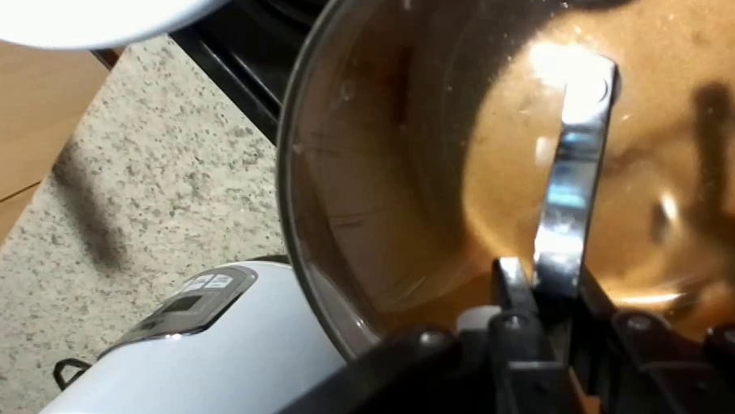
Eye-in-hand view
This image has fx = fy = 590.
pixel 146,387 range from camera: 359 millimeters.
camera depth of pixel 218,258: 542 millimeters.
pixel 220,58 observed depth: 393 millimeters.
